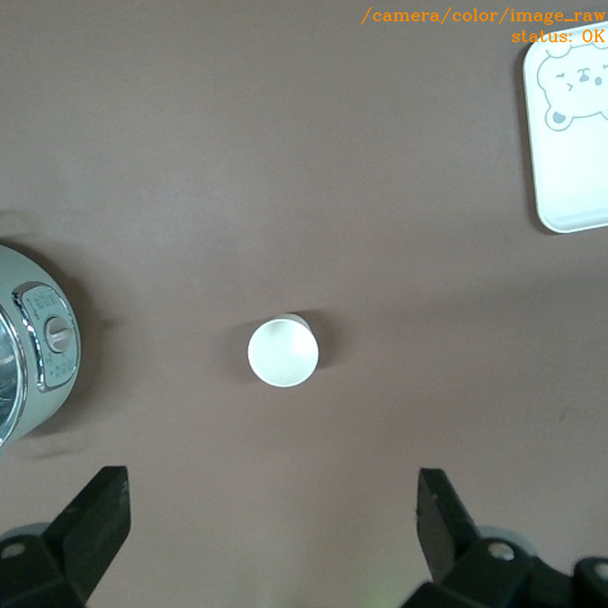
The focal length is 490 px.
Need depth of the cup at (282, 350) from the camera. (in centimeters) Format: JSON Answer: {"value_cm": 54.4}
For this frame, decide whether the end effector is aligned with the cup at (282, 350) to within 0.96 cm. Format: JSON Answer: {"value": false}
